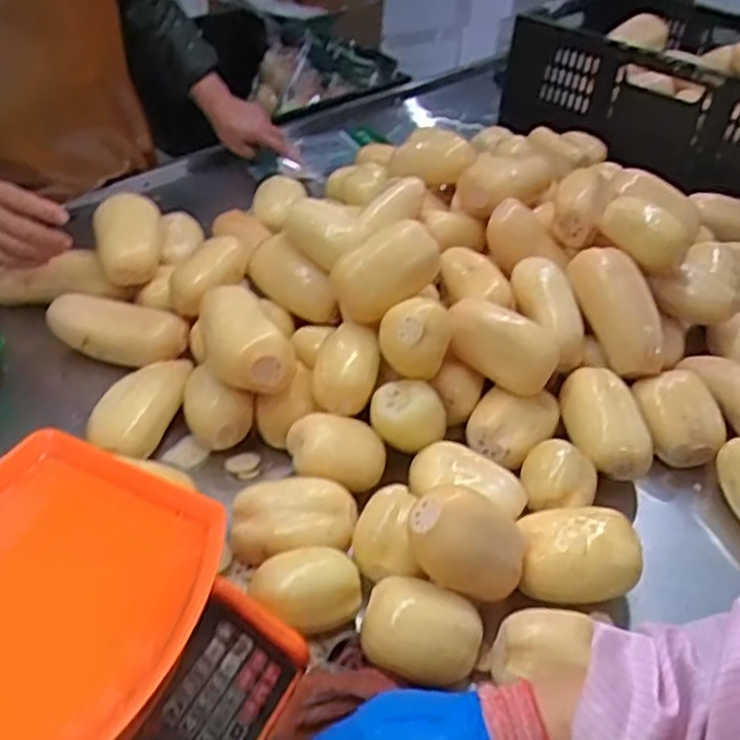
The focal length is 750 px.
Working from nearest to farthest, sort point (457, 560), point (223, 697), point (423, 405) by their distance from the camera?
point (223, 697) < point (457, 560) < point (423, 405)

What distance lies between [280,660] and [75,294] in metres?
0.49

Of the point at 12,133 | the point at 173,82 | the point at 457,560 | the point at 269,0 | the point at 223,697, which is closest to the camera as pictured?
the point at 223,697

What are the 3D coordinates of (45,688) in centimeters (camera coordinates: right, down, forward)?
(-20.1, 19.7, 46.7)

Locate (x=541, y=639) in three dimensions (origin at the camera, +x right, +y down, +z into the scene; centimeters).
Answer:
(13.2, 20.8, 58.1)

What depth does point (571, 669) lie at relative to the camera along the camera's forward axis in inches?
22.24

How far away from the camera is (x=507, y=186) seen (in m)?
0.92

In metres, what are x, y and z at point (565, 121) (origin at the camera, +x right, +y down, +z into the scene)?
(0.337, -0.427, 1.298)

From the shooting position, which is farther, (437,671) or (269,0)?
(269,0)

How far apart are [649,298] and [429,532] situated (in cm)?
42.5

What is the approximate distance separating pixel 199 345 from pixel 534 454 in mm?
367

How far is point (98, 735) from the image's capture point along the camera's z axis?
446 mm

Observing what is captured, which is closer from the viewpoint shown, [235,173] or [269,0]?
[235,173]

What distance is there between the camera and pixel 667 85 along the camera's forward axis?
1.14 metres

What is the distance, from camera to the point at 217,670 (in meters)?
0.55

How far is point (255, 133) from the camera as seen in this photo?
1149mm

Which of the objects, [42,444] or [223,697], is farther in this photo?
[42,444]

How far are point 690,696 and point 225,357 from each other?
49.0cm

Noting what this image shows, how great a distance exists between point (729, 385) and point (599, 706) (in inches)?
21.43

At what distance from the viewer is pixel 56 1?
86.6cm

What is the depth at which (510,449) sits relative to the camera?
0.76 metres

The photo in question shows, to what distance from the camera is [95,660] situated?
1.580 ft

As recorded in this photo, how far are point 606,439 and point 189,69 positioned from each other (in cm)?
81.8
